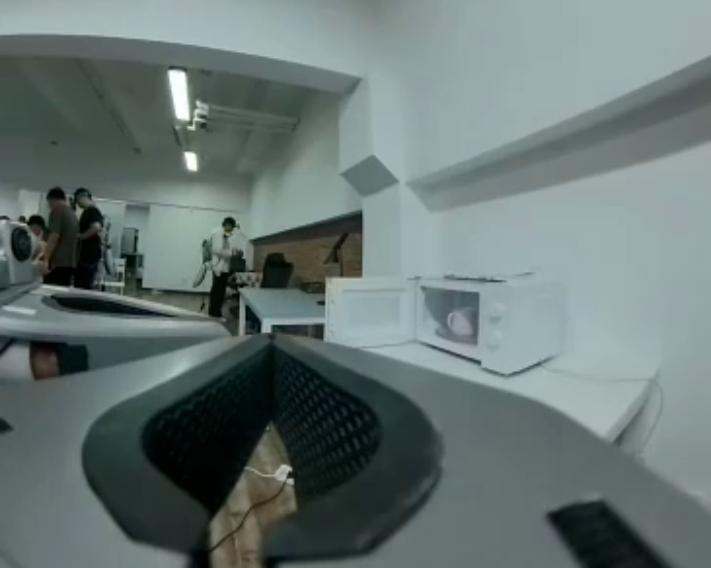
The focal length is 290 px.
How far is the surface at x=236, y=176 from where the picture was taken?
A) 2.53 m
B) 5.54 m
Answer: B
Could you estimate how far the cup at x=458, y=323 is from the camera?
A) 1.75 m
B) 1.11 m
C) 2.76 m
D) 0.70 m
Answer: B
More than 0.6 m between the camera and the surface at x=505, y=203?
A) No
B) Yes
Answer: B
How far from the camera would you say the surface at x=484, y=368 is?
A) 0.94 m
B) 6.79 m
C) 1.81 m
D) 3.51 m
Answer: A
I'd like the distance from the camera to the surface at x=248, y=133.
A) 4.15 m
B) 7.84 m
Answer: A
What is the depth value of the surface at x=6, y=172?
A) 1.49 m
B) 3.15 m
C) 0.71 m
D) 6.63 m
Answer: B
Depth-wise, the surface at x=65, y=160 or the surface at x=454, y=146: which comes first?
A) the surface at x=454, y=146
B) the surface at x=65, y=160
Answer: A
